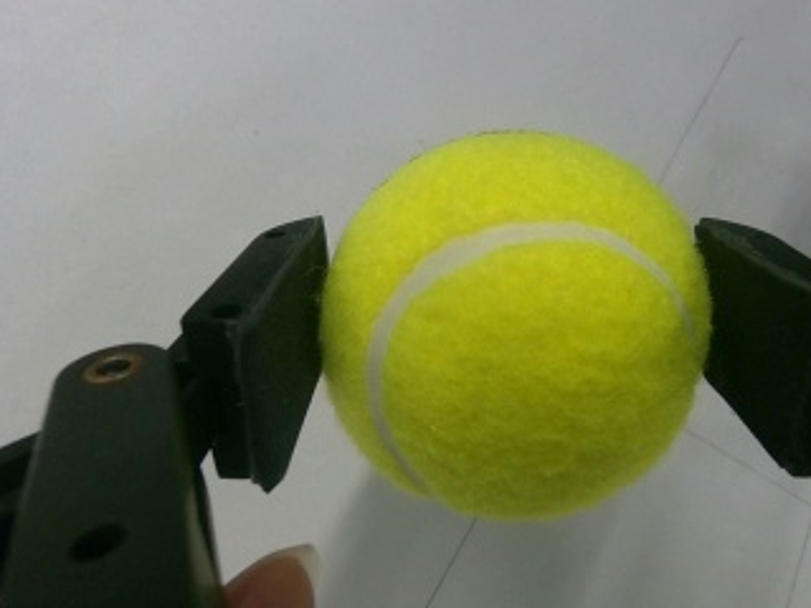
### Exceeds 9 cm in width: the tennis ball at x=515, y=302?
no

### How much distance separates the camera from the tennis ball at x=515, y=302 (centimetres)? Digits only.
7.8

